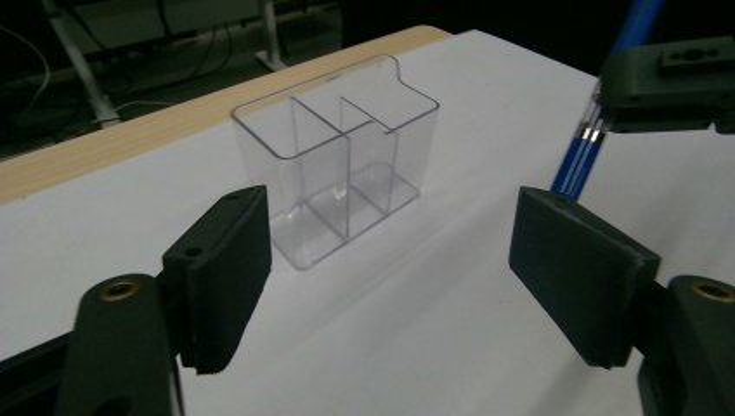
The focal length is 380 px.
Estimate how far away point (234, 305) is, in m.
0.08
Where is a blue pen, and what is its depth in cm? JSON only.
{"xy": [633, 35], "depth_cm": 16.8}
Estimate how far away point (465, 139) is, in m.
0.38
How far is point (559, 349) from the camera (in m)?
0.23
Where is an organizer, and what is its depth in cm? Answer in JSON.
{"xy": [335, 141], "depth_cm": 20.6}
